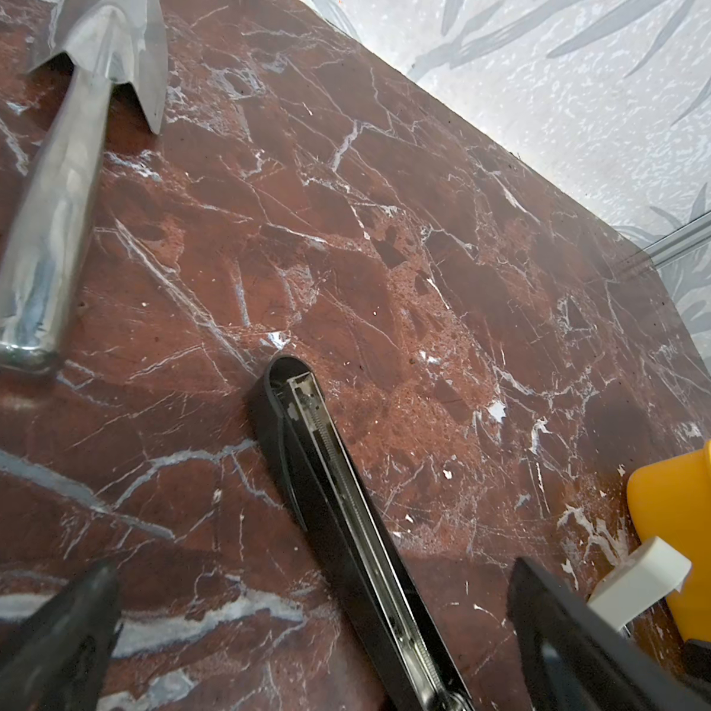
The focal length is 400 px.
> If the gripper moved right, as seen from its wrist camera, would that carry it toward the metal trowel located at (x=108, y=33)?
no
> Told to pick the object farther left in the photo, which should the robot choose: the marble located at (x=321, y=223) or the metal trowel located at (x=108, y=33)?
the metal trowel
